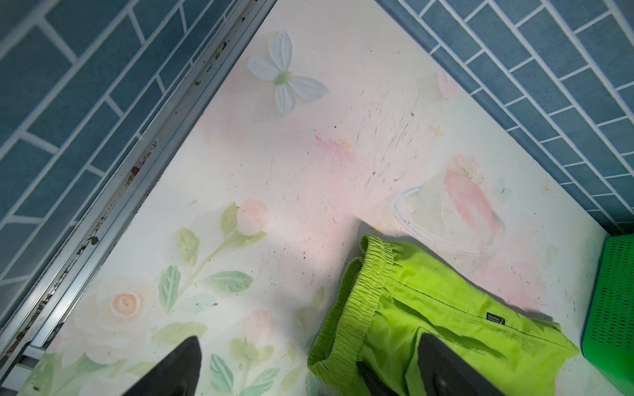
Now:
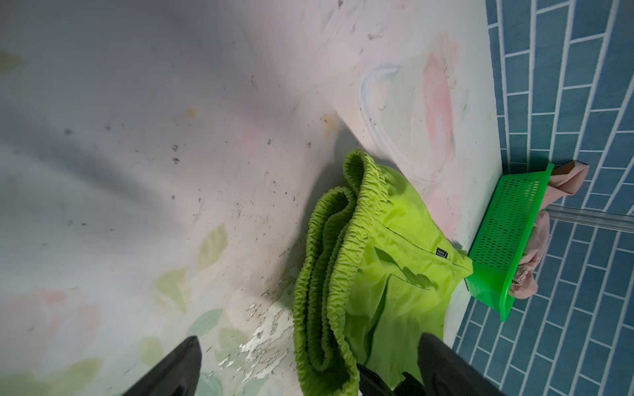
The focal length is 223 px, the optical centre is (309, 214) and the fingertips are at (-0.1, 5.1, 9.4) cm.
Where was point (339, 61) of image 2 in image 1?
[377, 198]
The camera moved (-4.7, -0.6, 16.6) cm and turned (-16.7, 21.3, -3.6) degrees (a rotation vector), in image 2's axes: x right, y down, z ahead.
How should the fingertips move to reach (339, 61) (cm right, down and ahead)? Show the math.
Same point in image 1: (377, 198)
Lens distortion: small, but non-square pixels can throw off triangulation
Depth by eye: about 18.9 cm
Right of the camera: about 2.6 cm
Down from the camera: about -12.2 cm
Offset = (right, down, depth) - fingertips = (2.6, -12.2, 18.9) - (-0.1, 5.1, 9.4) = (2.7, -17.3, 9.5) cm
Between the fingers? no
